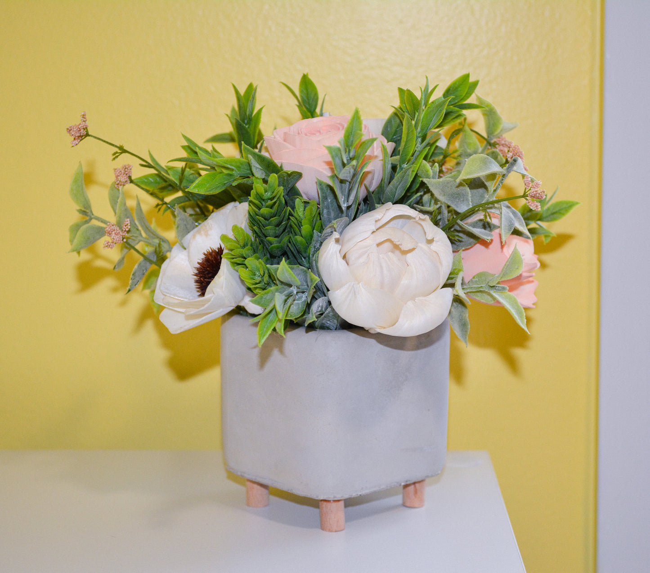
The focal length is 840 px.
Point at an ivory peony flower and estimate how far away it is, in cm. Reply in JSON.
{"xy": [388, 271], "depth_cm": 46.3}
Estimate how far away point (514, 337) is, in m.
0.689
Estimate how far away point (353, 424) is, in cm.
51.5
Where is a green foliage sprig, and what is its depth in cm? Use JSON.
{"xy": [242, 121], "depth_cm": 56.2}
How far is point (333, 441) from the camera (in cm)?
51.4
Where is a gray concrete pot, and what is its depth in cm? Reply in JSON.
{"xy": [334, 407], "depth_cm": 51.2}
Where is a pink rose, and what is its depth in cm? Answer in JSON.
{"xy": [315, 153], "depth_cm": 49.2}
